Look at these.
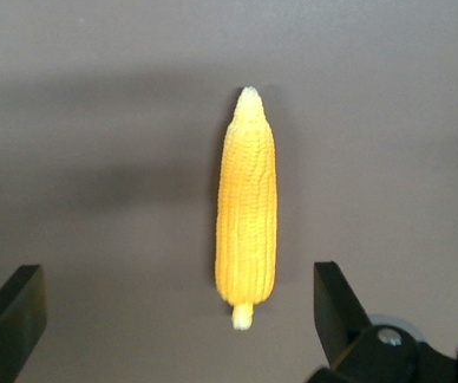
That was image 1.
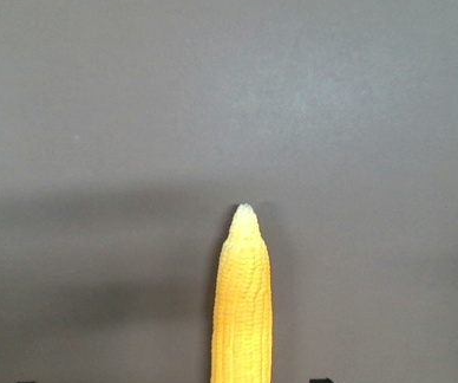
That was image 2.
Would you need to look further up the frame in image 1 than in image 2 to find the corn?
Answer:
Yes
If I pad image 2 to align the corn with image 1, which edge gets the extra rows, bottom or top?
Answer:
Bottom
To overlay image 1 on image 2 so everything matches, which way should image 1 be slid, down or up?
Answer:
Down
